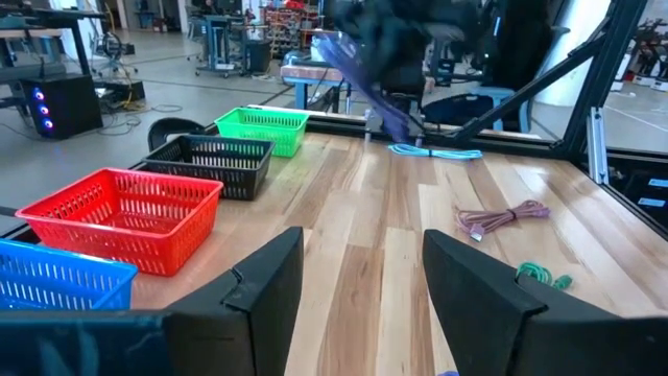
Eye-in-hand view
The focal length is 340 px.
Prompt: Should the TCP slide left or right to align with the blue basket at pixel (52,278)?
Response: Left

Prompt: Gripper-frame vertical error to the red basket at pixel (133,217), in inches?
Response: Down by 4.4 in

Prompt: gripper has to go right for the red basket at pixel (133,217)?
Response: No

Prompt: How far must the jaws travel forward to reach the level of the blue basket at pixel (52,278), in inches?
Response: 5.0 in

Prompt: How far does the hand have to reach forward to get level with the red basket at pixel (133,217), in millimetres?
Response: 268 mm

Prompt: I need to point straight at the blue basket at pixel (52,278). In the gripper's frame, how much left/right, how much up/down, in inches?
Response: Left by 9.3 in; down by 3.9 in

